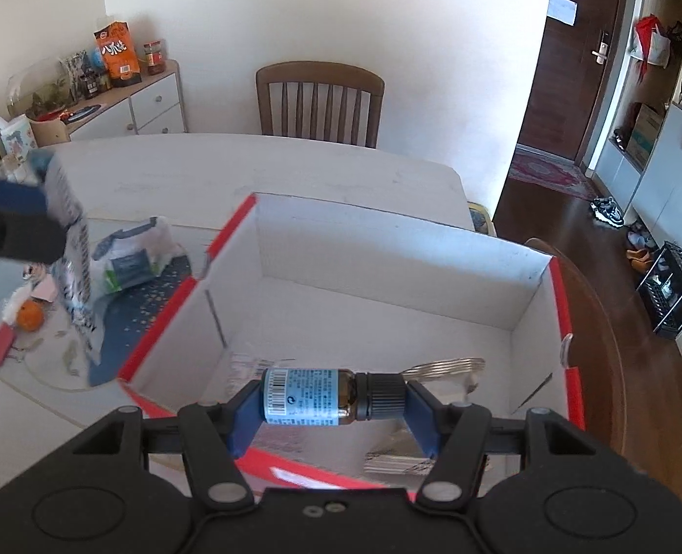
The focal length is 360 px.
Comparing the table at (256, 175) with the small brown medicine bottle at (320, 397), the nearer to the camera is the small brown medicine bottle.
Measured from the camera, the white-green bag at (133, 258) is 35.9 centimeters away.
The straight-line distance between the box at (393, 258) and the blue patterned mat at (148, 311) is 26.4 centimeters.
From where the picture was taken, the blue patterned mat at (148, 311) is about 35.6 centimeters away.
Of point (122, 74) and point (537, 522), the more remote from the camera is point (122, 74).
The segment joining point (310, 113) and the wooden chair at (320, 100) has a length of 6.2 centimeters.
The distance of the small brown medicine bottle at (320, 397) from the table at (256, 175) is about 49.6 centimeters.
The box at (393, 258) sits 33.3 centimeters from the camera.
